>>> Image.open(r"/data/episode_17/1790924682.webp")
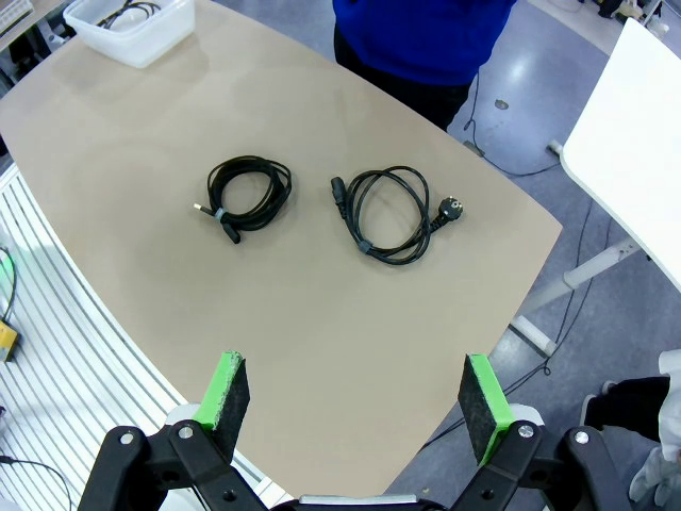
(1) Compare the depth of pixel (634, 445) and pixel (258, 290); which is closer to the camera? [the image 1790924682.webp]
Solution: pixel (258, 290)
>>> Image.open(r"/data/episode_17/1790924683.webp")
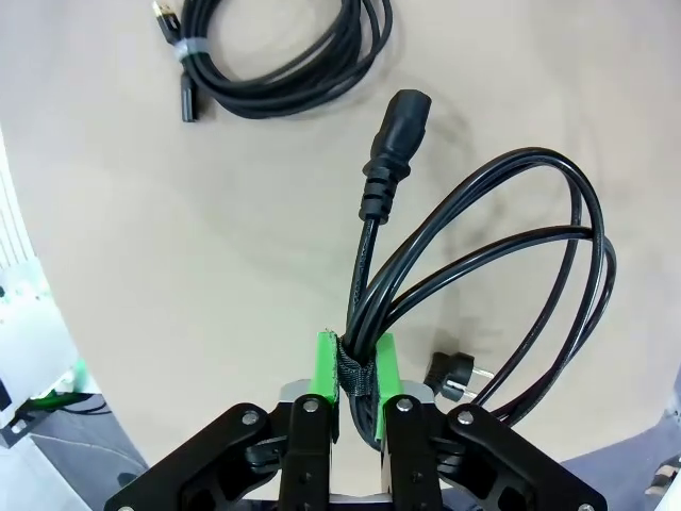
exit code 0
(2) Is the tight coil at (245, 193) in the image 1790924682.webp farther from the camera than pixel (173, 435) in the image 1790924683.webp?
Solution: yes
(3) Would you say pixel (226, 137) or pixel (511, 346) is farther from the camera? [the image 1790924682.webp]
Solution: pixel (511, 346)
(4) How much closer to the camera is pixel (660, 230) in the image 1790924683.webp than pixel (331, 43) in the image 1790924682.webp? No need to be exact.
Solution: 1.7m
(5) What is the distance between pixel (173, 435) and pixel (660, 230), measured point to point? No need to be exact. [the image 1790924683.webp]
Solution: approx. 0.5m
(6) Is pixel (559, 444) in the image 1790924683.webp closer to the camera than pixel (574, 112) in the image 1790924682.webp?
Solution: yes
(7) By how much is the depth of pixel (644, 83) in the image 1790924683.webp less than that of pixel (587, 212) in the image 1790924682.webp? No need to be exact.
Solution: 1.5m
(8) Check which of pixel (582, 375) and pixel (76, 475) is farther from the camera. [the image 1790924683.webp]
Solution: pixel (76, 475)
